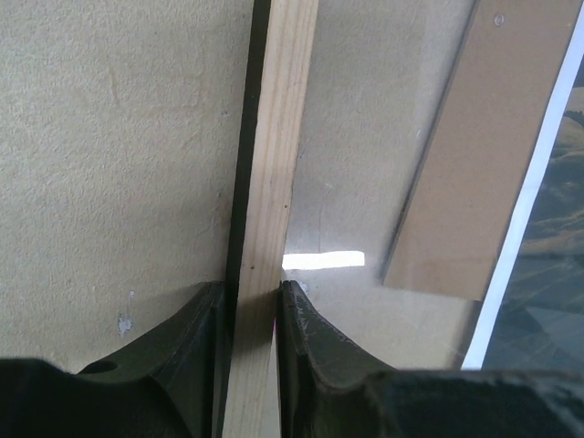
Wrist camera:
Of the surface at (347, 265) and the surface at (72, 206), the one sitting further away is the surface at (347, 265).
From the viewpoint of this photo, the surface at (557, 98) is 18.7 cm away.
As the crow flies, the surface at (203, 51) to the surface at (72, 206) is 6.6 cm.
